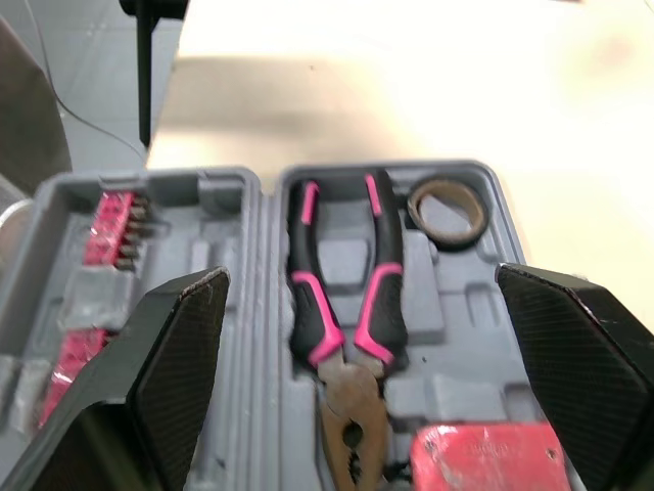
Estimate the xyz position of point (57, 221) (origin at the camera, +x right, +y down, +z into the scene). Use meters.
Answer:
(-0.150, -0.014, 0.217)

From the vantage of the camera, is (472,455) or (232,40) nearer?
(472,455)

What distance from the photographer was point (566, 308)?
0.07m

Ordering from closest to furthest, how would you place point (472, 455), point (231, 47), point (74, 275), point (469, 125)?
1. point (472, 455)
2. point (74, 275)
3. point (469, 125)
4. point (231, 47)

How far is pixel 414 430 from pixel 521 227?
12.8 centimetres

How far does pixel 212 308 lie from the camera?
88 millimetres

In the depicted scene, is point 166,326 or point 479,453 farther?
point 479,453

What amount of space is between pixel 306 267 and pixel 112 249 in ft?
0.32

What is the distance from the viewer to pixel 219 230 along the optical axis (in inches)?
8.43

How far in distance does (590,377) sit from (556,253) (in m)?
0.17

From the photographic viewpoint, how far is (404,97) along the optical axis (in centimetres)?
27.7

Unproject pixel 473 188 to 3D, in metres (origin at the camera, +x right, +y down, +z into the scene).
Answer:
(0.082, -0.033, 0.227)

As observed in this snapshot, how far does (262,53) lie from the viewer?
0.987 feet

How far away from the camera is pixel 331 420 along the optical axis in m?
0.16

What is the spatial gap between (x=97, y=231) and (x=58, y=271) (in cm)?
3.0

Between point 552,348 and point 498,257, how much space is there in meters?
0.13

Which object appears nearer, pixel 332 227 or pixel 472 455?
pixel 472 455

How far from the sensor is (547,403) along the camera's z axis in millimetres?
80

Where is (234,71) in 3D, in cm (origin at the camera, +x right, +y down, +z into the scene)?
(-7.0, -12.8, 29.1)

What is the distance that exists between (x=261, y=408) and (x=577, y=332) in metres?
0.12

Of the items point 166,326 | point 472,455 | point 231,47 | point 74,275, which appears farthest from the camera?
point 231,47

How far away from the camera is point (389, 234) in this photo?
19.9 cm

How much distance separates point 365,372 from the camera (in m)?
0.17
